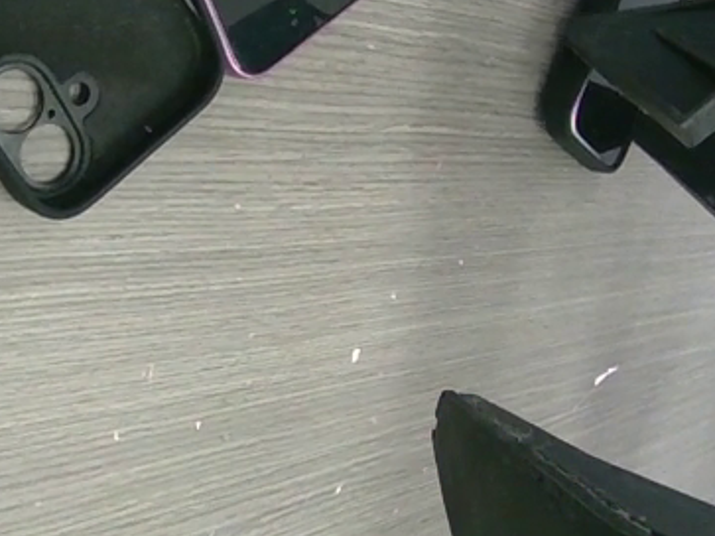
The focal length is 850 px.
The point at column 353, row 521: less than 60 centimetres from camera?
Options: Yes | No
Yes
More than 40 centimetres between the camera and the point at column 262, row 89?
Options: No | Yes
No
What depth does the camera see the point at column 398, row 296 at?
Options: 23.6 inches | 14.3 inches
14.3 inches
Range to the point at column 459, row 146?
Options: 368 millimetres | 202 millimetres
368 millimetres
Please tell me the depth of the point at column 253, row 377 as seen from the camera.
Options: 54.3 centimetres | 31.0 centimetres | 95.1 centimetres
31.0 centimetres
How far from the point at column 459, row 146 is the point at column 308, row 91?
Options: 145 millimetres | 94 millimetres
94 millimetres
